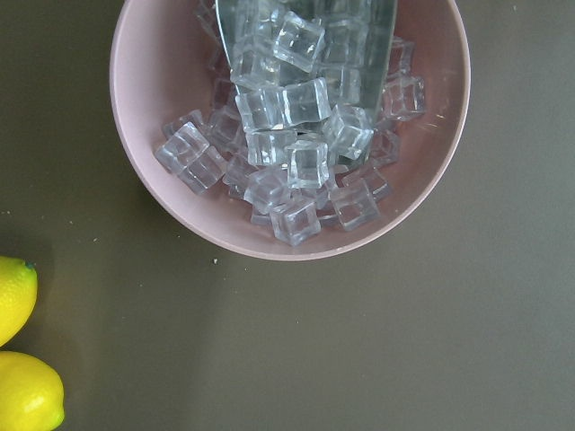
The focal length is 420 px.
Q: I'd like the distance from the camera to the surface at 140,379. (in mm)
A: 348 mm
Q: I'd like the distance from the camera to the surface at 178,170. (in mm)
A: 266 mm
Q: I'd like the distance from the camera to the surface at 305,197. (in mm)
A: 257 mm
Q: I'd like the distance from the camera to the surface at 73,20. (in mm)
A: 323 mm
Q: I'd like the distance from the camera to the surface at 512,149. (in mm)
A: 328 mm
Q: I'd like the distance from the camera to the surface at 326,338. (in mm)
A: 344 mm
